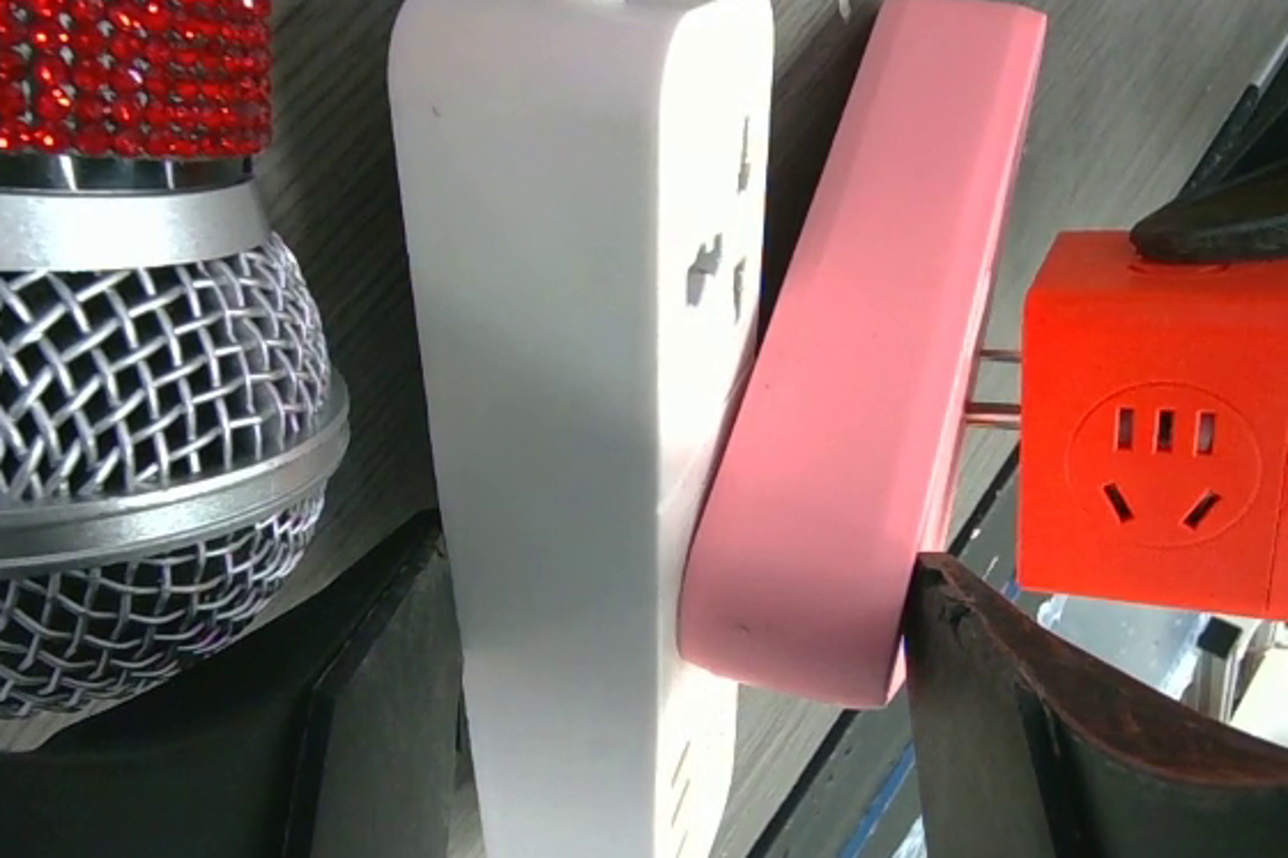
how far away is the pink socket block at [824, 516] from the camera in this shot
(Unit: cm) 13.6 centimeters
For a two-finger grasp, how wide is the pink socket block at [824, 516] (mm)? 31 millimeters
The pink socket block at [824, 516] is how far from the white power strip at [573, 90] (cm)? 6.5 centimeters
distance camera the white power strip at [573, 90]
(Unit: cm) 9.9 centimeters
